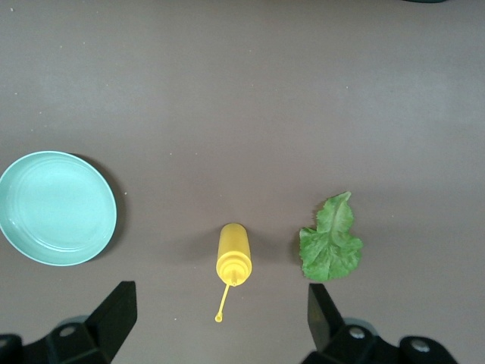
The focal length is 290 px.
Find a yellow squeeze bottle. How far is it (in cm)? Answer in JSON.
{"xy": [233, 265], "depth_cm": 38.1}
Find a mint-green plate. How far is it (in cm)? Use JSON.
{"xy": [57, 205], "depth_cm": 50.4}
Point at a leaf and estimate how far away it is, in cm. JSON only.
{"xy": [329, 249], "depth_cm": 53.0}
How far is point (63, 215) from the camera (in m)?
0.51
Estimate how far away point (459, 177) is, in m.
0.53
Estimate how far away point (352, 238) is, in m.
0.51
